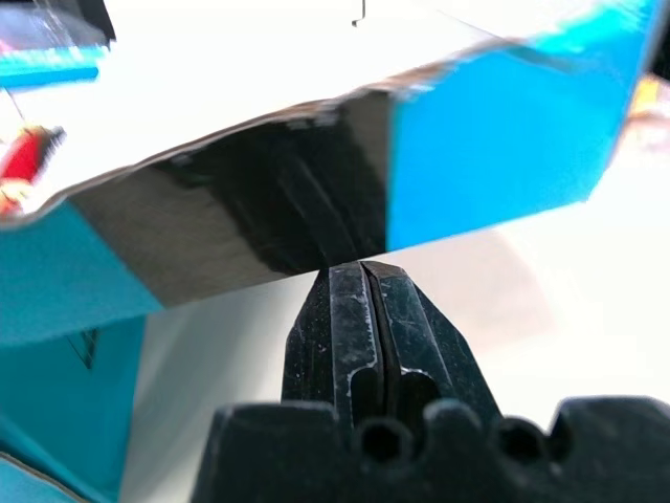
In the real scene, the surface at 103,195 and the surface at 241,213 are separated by 21mm, point to point.
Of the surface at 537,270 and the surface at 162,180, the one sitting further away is the surface at 537,270.
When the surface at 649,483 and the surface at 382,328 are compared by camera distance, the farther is the surface at 382,328.
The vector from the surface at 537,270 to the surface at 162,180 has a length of 225mm.
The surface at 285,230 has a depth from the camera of 70mm.
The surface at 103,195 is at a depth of 62mm.
